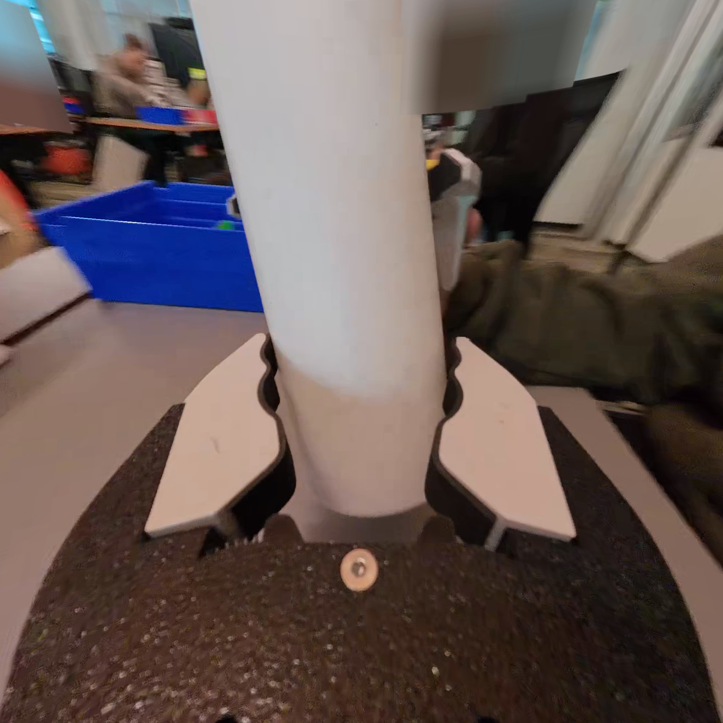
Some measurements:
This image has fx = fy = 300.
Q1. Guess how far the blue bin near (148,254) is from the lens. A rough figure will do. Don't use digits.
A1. three hundred thirty-three millimetres

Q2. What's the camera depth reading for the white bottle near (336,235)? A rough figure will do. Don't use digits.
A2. eighty-eight millimetres

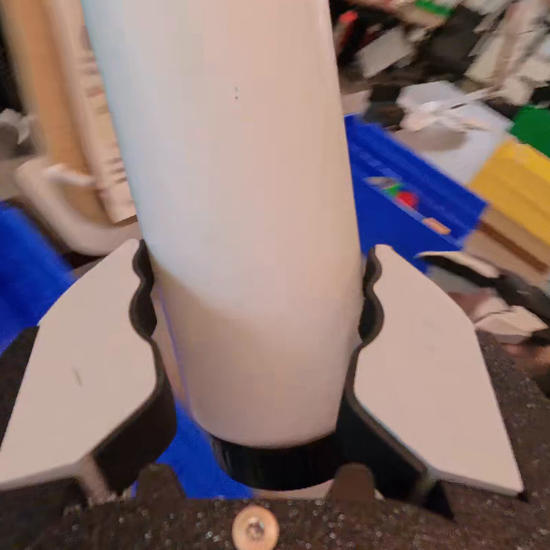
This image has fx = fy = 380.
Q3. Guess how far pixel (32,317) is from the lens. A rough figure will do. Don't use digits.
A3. two hundred seventy-nine millimetres

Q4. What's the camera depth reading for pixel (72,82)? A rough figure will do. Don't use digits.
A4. two hundred thirty-four millimetres

